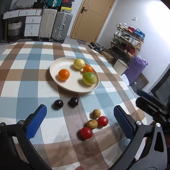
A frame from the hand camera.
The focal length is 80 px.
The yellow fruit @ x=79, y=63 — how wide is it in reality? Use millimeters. 50 mm.
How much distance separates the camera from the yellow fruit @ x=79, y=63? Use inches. 12.7 in.
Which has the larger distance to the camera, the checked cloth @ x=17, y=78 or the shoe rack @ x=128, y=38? The shoe rack.
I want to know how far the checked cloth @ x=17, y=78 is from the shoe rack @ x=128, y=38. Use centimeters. 174.0 cm.
